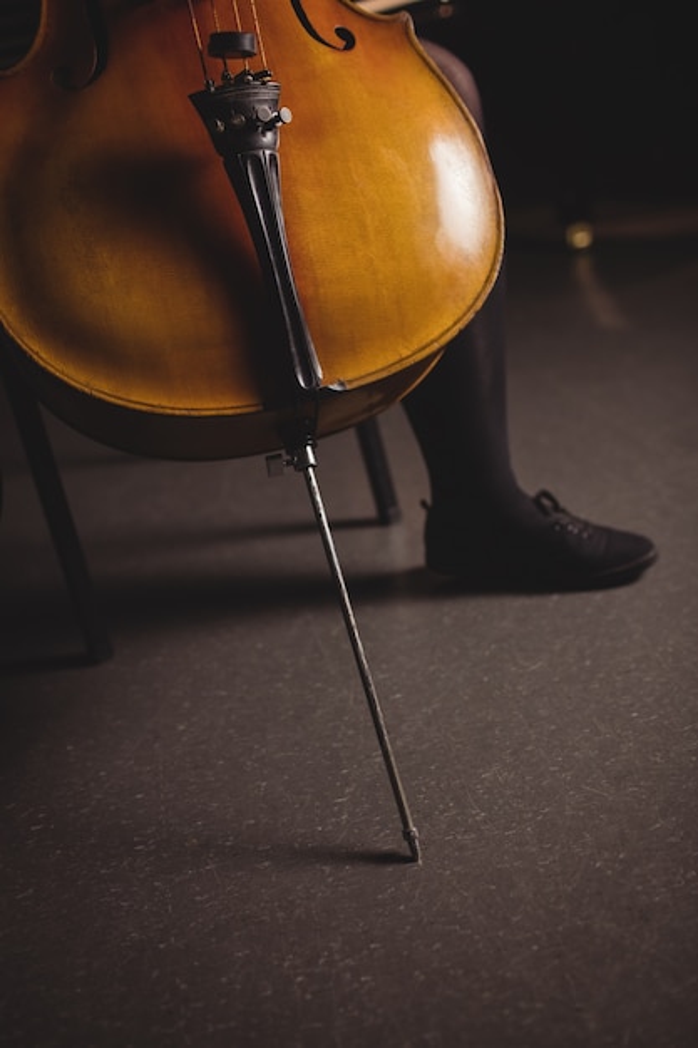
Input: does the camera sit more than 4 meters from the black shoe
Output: No.
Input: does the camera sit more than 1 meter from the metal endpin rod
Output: Yes.
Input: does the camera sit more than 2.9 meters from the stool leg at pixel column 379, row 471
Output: No.
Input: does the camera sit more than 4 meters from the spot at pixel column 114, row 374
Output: No.
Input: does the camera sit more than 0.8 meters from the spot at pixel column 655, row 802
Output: Yes.
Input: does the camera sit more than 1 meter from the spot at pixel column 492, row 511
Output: Yes.
